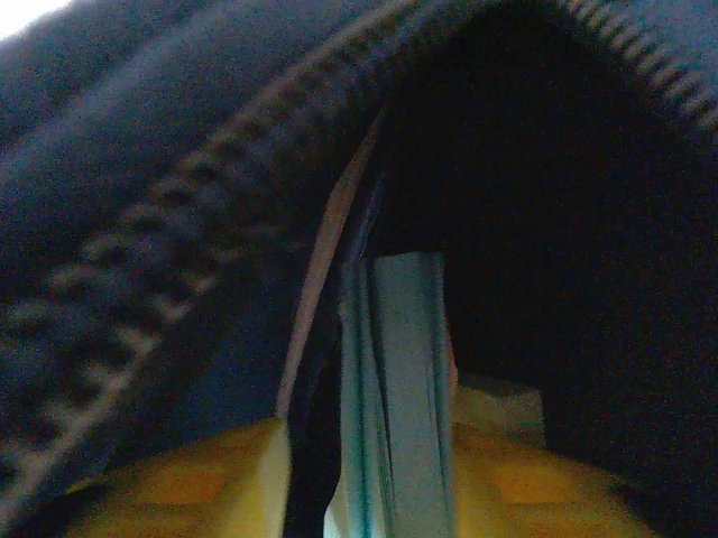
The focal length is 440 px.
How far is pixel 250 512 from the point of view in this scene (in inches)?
2.72

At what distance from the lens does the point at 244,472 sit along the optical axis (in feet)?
0.23

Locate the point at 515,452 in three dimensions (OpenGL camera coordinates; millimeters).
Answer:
(27, -32, -75)

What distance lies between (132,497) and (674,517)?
0.07m

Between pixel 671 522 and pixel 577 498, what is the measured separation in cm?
1.1

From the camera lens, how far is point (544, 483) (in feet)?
0.23

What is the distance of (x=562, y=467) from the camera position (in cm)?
7.0

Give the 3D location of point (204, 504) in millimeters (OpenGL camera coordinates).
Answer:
(-22, -33, -61)

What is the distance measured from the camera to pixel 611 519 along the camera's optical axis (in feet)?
0.19

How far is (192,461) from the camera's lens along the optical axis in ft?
0.24

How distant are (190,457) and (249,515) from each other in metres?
0.01

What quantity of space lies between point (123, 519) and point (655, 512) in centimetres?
7.1

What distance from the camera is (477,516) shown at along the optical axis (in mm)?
65

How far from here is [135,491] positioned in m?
0.06

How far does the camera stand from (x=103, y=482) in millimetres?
65

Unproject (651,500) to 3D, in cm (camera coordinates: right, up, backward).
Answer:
(4.1, -3.3, -6.1)
